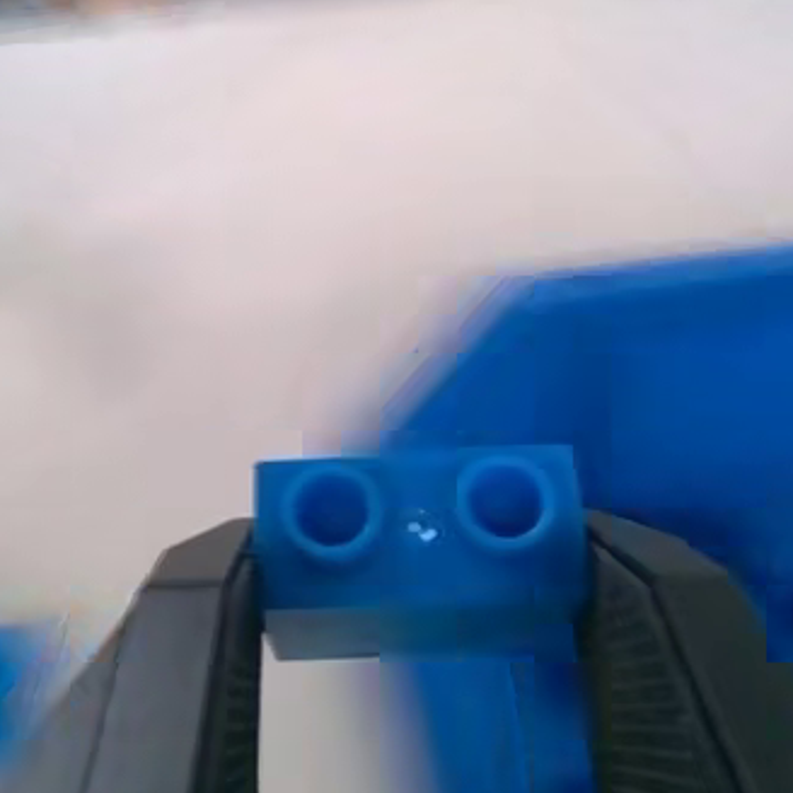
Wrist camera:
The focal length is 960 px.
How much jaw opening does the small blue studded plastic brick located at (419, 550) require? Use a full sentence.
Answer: The true width of the small blue studded plastic brick located at (419, 550) is 31mm.
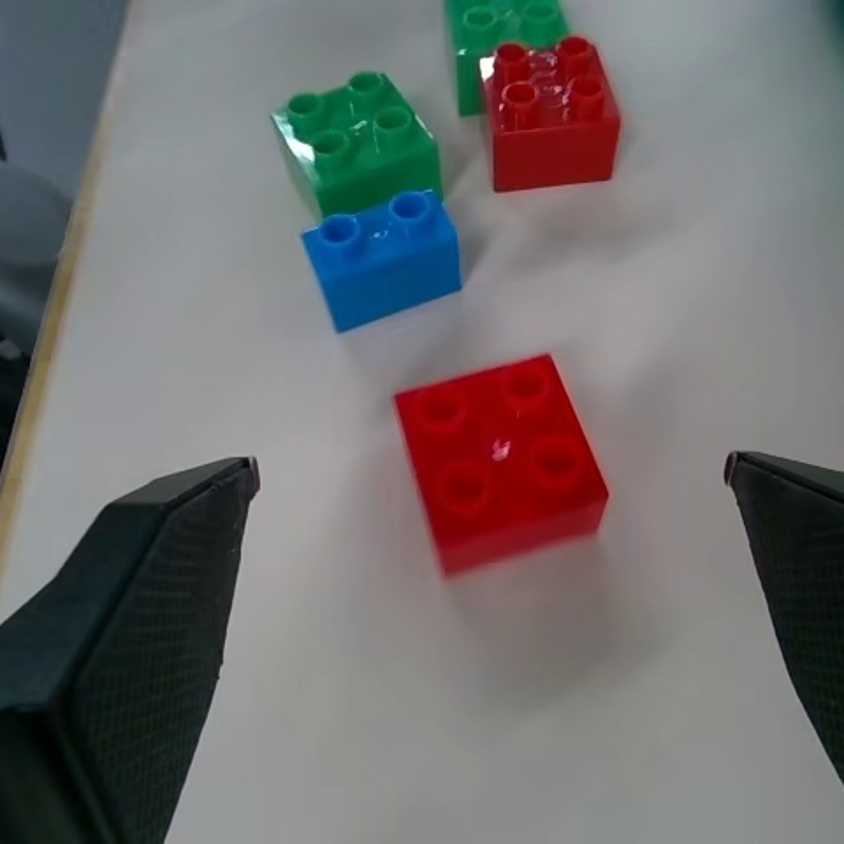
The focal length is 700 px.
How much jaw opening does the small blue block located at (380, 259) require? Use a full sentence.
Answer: The true width of the small blue block located at (380, 259) is 32mm.
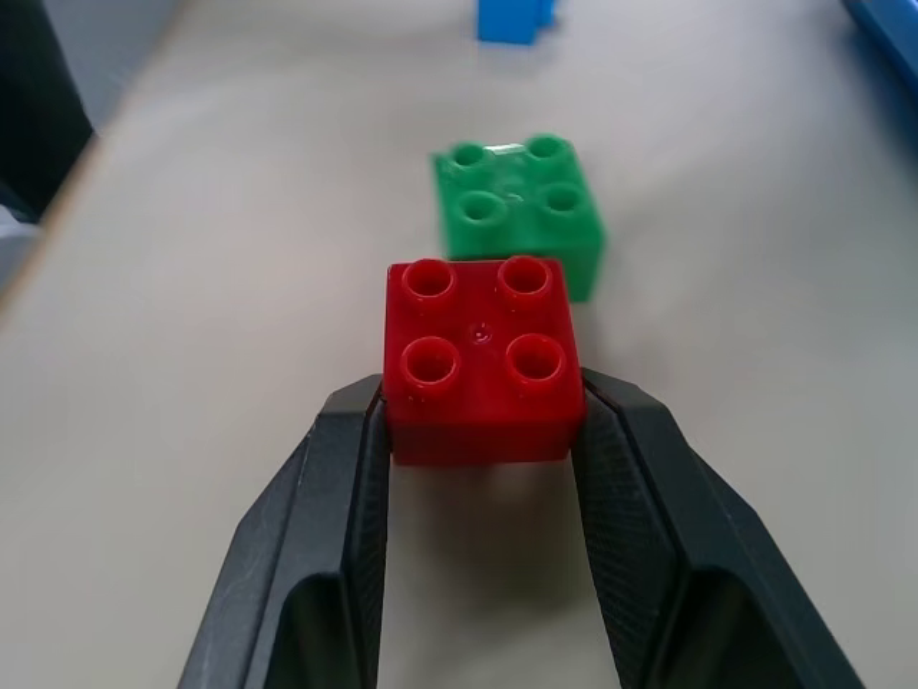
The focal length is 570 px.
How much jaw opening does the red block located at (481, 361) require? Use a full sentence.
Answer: The true width of the red block located at (481, 361) is 29mm.
